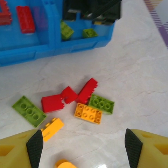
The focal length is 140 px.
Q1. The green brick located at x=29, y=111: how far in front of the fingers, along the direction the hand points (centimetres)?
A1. 15.3 centimetres.

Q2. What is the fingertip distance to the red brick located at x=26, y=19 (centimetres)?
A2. 33.4 centimetres.

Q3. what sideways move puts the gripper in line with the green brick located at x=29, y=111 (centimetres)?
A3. 10.5 centimetres to the left.

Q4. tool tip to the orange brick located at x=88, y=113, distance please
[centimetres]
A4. 22.0 centimetres.

